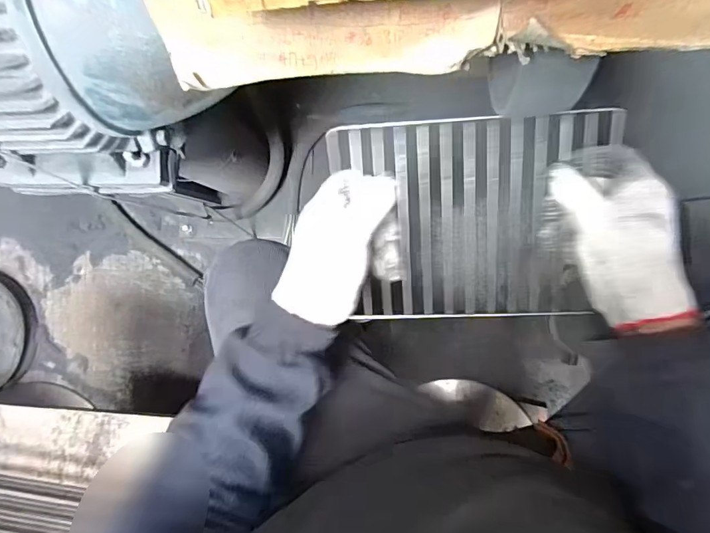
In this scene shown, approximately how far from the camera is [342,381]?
1.570 ft

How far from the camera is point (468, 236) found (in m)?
0.40

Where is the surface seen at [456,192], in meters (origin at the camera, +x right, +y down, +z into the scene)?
(0.093, -0.067, 0.394)

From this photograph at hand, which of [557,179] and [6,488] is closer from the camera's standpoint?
[557,179]

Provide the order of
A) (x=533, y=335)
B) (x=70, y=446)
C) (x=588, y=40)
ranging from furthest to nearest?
(x=533, y=335) → (x=70, y=446) → (x=588, y=40)

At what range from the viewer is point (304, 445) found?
0.47 meters

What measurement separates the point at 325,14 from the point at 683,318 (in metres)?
0.33

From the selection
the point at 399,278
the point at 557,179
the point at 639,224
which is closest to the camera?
the point at 639,224

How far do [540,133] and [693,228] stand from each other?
0.70m

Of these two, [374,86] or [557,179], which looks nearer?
[557,179]

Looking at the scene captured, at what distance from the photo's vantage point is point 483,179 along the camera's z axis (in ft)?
1.27

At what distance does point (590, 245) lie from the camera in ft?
1.12

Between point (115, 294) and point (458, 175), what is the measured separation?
0.92 m

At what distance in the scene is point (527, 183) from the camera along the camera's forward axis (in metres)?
0.38

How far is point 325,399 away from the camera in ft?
1.55

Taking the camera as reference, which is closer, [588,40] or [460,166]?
[588,40]

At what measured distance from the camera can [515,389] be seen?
0.95 meters

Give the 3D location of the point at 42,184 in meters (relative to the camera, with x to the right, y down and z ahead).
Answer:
(-0.337, -0.089, 0.490)

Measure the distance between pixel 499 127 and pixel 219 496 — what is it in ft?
1.22

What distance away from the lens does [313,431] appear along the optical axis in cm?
46.9

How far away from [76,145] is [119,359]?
0.80m

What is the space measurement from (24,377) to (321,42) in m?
1.18

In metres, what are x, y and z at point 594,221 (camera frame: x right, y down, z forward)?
(0.191, -0.036, 0.340)
